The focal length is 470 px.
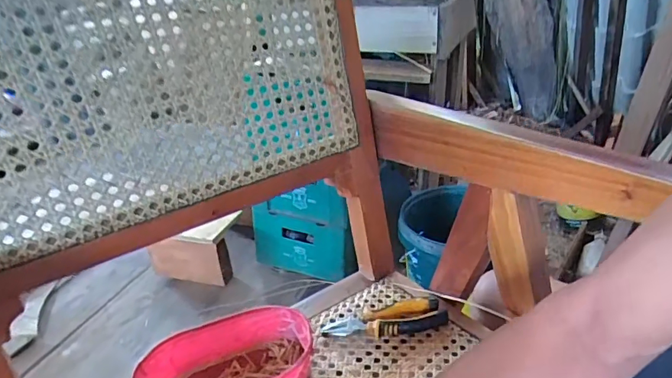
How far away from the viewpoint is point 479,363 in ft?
1.128

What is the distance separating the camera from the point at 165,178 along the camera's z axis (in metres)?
0.504

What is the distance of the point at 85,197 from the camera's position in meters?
0.467

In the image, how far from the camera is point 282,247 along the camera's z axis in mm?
1452

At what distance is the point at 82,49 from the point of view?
1.476ft

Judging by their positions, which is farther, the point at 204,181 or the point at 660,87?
the point at 660,87

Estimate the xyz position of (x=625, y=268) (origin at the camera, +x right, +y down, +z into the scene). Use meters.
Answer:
(0.189, 0.052, 0.287)

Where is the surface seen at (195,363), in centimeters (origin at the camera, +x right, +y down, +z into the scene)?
(-17.0, 21.4, 57.9)

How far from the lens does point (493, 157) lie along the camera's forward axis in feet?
1.596

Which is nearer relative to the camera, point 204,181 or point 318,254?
point 204,181

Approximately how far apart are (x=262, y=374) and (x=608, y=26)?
2217 mm

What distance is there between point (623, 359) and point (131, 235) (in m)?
0.457

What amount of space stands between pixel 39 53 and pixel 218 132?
0.167 meters

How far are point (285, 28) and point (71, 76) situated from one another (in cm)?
22.7

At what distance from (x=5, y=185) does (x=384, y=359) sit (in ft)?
1.388

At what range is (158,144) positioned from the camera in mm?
498

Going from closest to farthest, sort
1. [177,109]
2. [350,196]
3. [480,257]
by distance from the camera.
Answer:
[177,109]
[480,257]
[350,196]

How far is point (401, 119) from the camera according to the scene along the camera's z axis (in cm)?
60.0

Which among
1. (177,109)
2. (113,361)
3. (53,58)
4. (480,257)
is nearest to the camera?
(53,58)

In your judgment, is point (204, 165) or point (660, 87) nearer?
point (204, 165)

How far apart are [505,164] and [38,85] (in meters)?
0.441

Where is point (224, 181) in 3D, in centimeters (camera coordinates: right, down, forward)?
(-12.4, -0.8, 54.2)

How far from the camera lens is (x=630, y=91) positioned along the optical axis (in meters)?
2.134
